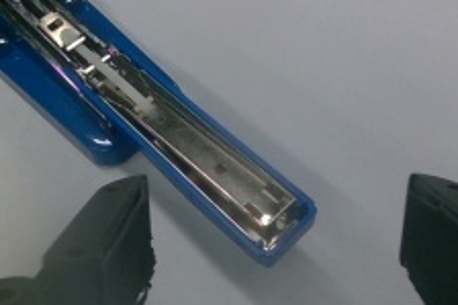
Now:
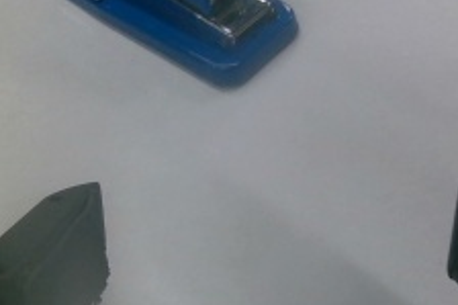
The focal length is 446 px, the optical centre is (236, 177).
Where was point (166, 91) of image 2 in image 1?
[50, 163]
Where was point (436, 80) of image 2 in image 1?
[306, 176]
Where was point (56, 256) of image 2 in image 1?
on the gripper
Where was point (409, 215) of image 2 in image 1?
out of view
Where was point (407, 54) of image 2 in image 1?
[285, 144]
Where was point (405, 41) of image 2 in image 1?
[286, 130]
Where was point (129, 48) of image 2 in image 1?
[23, 111]
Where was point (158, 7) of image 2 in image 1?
[50, 75]
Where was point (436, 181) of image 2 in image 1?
[283, 286]
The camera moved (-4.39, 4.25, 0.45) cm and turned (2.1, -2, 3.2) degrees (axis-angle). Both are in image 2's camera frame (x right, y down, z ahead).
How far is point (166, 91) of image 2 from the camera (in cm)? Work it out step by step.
Match in image 1: (50, 163)
Lens distortion: small
With the camera's turn undone = (50, 163) rotated by (-2.1, 2, -3.2) degrees = (68, 189)
Parallax in x = 68 - 166 = -98 px
Pixels from centre = 68 - 236 = -168 px
Depth = (focal length * move right - pixels from centre * move ahead) / parallax = (446 * (-4.39) - (-168) * 0.45) / (-98) = (-1957.94 - (-75.6)) / (-98) = -1882.34 / (-98) = 19.2 cm
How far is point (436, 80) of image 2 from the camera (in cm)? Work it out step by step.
Match in image 1: (306, 176)
Lens distortion: small
With the camera's turn undone = (306, 176) rotated by (-2.1, 2, -3.2) degrees = (322, 188)
Parallax in x = 322 - 436 = -114 px
Pixels from centre = 322 - 236 = 86 px
Depth = (focal length * move right - pixels from centre * move ahead) / parallax = (446 * (-4.39) - 86 * 0.45) / (-114) = (-1957.94 - 38.7) / (-114) = -1996.64 / (-114) = 17.5 cm
